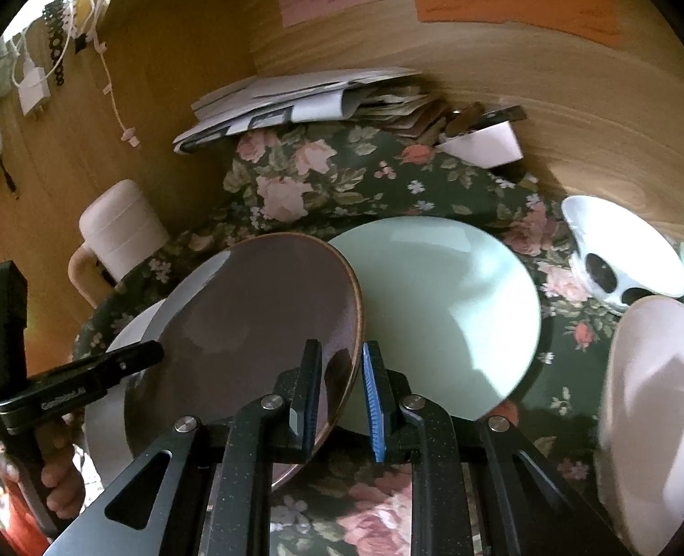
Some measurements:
- Depth to the white plate @ (x=134, y=326), please.
- 214 mm
- Which one is closer to the lens, pixel (x=526, y=325) or the pale green plate @ (x=450, y=308), in this image?
- pixel (x=526, y=325)
- Please verify whether the lens is less than 400 mm from the brown plate @ (x=256, y=321). (yes/no)
- yes
